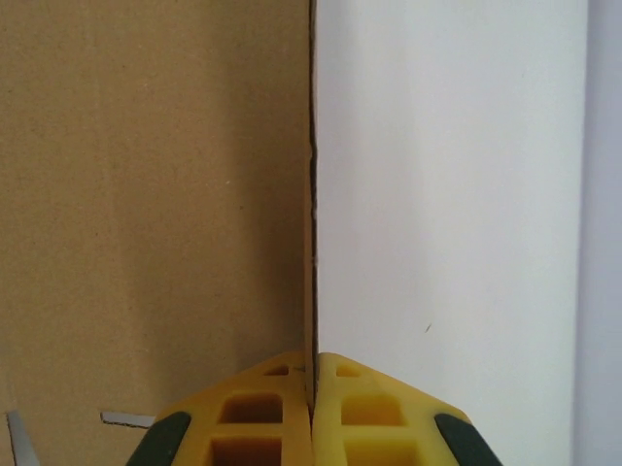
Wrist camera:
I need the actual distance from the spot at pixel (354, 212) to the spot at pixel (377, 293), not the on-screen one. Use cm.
5.7 centimetres
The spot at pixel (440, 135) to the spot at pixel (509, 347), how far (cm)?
21.8 centimetres
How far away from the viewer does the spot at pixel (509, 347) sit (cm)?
34.7 centimetres
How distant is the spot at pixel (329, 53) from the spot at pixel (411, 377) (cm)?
22.0 centimetres
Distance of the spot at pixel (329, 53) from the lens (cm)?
19.3 centimetres
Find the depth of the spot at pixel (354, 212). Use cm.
21.8 centimetres
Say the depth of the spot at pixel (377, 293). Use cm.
23.9 centimetres
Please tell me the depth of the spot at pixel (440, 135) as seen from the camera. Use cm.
25.0 centimetres
